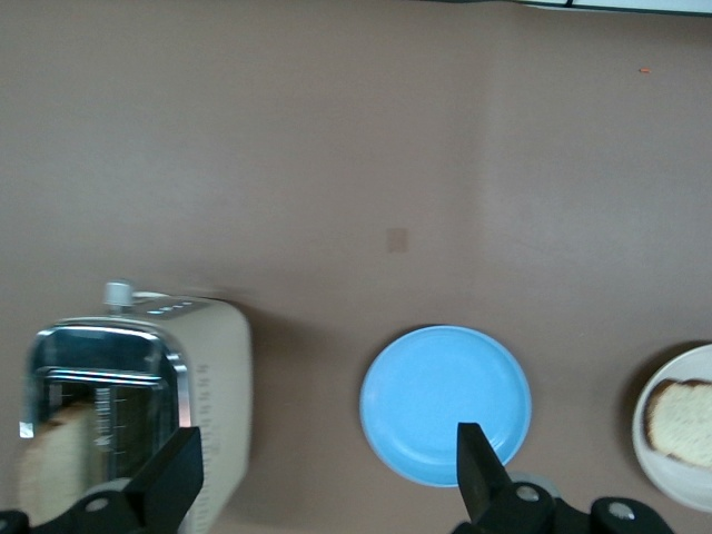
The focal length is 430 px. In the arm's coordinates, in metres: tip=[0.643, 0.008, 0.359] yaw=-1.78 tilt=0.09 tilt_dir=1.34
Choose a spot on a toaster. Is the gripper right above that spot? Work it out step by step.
Toaster: at (141, 369)
Where the gripper would land: (378, 296)
Error right in the picture ≈ -0.196 m
Error up in the picture ≈ -0.036 m
Picture right, in the arm's axes = (cos(yaw), sin(yaw)) = (cos(-1.78), sin(-1.78)) = (-0.208, -0.978)
Picture up, in the arm's axes = (-sin(yaw), cos(yaw)) = (0.978, -0.208)
Move = error right × picture right + error up × picture up = -0.196 × (-0.208, -0.978) + (-0.036) × (0.978, -0.208) = (0.006, 0.199) m
New position = tip + move = (0.643, 0.008) + (0.006, 0.199) = (0.649, 0.207) m
Distance to move = √(0.006² + 0.199²) = 0.199 m
Lined up (within 0.02 m)? 0.199 ≥ 0.02, so no
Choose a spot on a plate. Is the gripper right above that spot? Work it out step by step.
Plate: at (441, 377)
Where the gripper would land: (378, 296)
Error right in the picture ≈ 0.074 m
Error up in the picture ≈ -0.099 m
Picture right, in the arm's axes = (cos(yaw), sin(yaw)) = (cos(-1.78), sin(-1.78)) = (-0.208, -0.978)
Picture up, in the arm's axes = (-sin(yaw), cos(yaw)) = (0.978, -0.208)
Move = error right × picture right + error up × picture up = 0.074 × (-0.208, -0.978) + (-0.099) × (0.978, -0.208) = (-0.112, -0.052) m
New position = tip + move = (0.643, 0.008) + (-0.112, -0.052) = (0.531, -0.044) m
Distance to move = √((-0.112)² + (-0.052)²) = 0.123 m
Lined up (within 0.02 m)? 0.123 ≥ 0.02, so no
